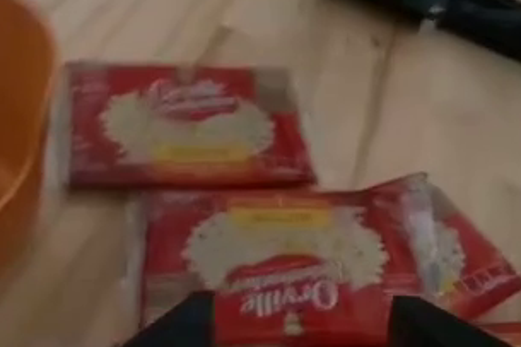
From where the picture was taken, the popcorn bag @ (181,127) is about 36.2 cm away.
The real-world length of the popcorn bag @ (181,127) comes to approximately 15.9 cm.
